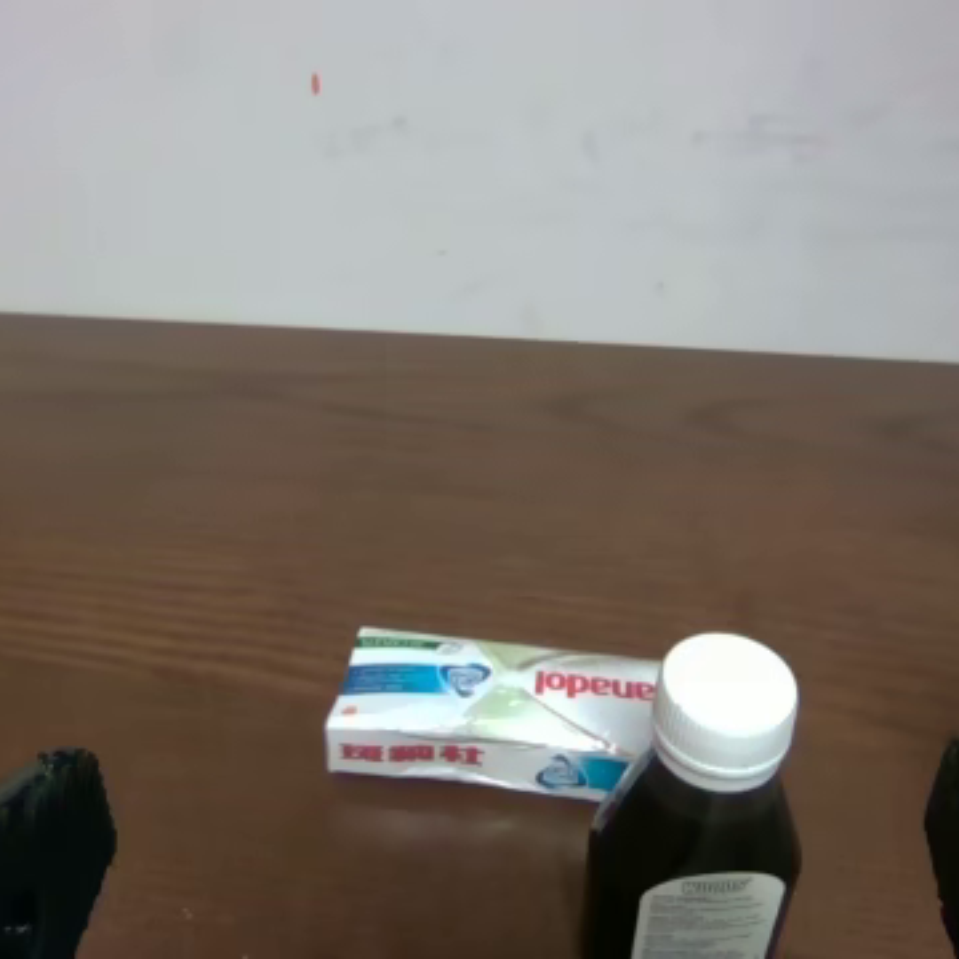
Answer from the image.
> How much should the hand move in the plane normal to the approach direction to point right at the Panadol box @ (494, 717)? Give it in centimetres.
0.1 centimetres left, then 12.1 centimetres down.
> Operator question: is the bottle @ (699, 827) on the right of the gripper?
Yes.
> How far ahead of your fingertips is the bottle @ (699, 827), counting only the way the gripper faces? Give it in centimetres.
6.7 centimetres.
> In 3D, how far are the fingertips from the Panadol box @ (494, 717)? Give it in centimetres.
19.1 centimetres.
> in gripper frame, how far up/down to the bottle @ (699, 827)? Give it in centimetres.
8.0 centimetres down.
